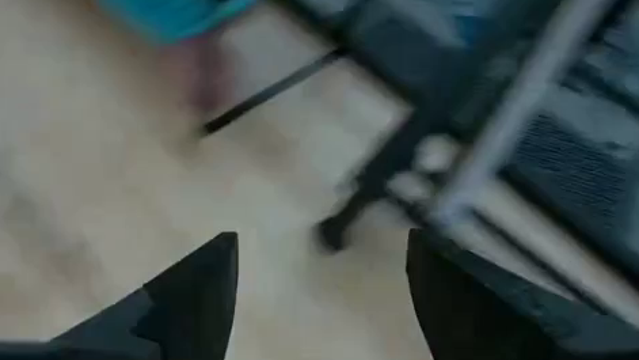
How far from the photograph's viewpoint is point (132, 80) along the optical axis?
388 millimetres

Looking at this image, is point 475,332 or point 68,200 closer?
point 475,332

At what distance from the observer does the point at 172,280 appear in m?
0.07

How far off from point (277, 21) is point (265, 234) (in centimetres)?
27.4

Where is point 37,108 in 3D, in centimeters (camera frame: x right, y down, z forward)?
(-23.5, -6.0, 34.3)

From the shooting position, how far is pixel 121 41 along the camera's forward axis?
411mm

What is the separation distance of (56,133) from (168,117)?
0.300 feet

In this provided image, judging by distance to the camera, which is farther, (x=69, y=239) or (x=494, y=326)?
(x=69, y=239)

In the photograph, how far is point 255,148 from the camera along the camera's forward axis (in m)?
0.39

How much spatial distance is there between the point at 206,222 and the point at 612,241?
1.246ft

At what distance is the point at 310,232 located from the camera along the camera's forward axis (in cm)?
35.7

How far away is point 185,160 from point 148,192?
0.137 ft

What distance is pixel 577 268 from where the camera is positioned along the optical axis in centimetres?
42.3

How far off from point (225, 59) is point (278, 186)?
0.16 m

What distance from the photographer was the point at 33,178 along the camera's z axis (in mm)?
309

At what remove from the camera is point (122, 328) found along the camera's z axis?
5.8 cm

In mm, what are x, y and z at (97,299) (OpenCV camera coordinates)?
(-148, 79, 279)

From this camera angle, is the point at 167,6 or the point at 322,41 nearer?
the point at 167,6

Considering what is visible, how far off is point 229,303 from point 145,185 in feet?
0.89

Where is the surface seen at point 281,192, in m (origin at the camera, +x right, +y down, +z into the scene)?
(-0.033, 0.010, 0.371)

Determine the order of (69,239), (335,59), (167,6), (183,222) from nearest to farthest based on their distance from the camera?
(69,239) → (183,222) → (167,6) → (335,59)

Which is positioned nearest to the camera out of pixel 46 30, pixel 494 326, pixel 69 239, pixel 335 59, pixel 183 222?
pixel 494 326

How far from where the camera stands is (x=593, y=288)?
416 millimetres
